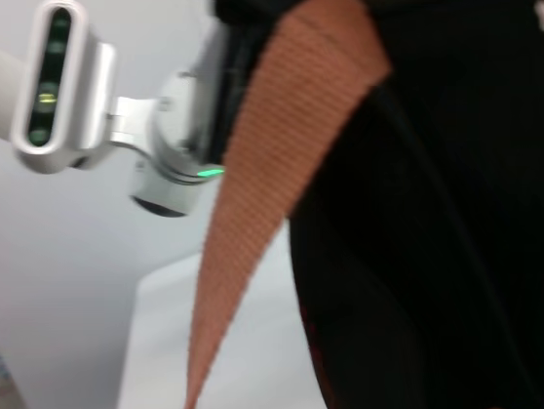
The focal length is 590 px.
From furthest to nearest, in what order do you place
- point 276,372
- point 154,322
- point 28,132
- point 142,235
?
point 142,235 > point 154,322 > point 276,372 > point 28,132

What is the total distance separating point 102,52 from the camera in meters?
0.288

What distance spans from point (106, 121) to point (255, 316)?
15.31 inches

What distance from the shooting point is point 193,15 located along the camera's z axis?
29.56 inches

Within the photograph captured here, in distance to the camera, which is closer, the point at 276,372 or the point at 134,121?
the point at 134,121

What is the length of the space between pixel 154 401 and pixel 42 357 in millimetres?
342

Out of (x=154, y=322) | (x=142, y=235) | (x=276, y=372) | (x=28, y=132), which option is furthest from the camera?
(x=142, y=235)

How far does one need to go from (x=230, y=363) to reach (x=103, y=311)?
0.311 m

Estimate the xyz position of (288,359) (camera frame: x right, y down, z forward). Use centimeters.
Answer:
(1.5, 14.3, 54.9)

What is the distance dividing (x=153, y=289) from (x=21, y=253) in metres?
0.180

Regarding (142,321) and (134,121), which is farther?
(142,321)

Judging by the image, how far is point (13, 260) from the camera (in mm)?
781

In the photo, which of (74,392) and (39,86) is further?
(74,392)

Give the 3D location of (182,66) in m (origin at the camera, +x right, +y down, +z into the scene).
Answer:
(-0.116, -0.178, 0.763)

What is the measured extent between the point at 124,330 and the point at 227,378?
1.057 feet

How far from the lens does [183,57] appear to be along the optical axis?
0.761 m

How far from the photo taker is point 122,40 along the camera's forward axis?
742 millimetres

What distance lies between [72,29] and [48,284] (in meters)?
0.598

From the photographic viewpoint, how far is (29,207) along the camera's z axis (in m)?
0.770

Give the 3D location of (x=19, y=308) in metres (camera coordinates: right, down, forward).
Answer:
(-0.339, 0.140, 0.796)

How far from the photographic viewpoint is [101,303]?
817 mm

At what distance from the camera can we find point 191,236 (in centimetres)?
81.5

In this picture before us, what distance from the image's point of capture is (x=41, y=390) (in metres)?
0.828
